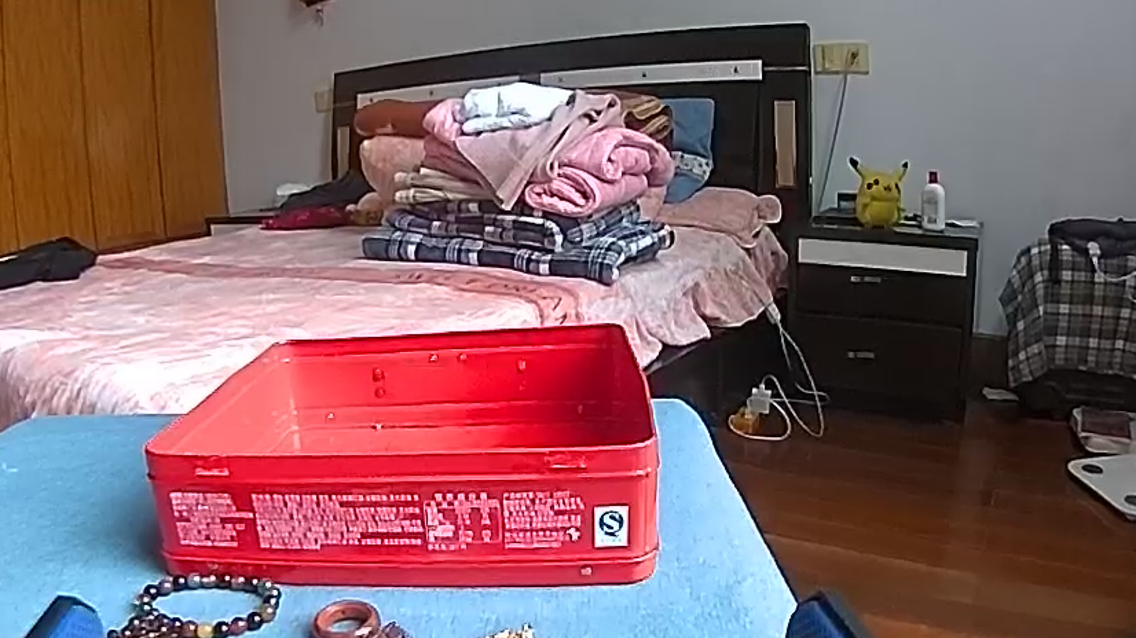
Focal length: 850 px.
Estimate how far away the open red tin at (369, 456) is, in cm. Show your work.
Physical size ≈ 23.7 cm
Edges: (146, 459), (658, 454)
Apparent size = √((658 - 146)² + (459 - 454)²) = 512 px
Distance from the camera = focal length · physical size / apparent size = 850 · 23.7 / 512 = 39.3 cm
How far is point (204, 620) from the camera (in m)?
0.362
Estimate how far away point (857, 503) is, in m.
1.509
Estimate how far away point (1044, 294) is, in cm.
170.4
